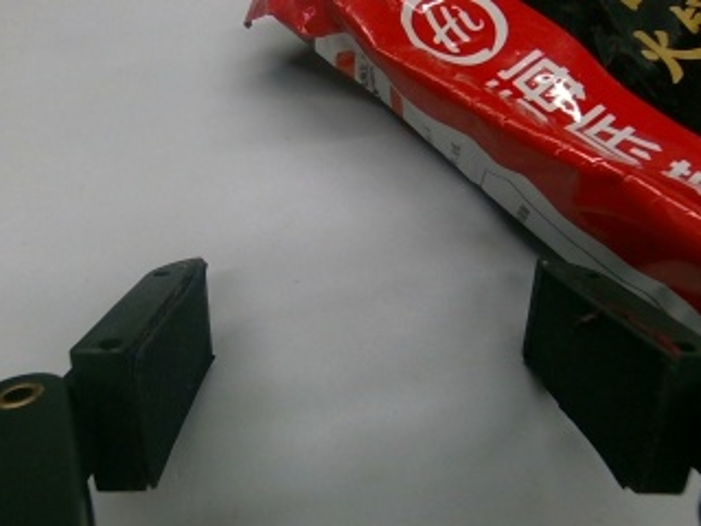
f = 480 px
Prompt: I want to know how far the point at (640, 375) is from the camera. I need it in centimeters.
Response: 6.9 cm.

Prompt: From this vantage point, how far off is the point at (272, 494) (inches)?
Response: 3.7 in.

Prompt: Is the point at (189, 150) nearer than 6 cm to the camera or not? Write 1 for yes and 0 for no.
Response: 0

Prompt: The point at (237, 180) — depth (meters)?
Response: 0.130 m.

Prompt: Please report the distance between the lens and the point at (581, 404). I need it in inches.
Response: 3.2 in.

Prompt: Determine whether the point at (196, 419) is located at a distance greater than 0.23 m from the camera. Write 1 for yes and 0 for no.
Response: 0

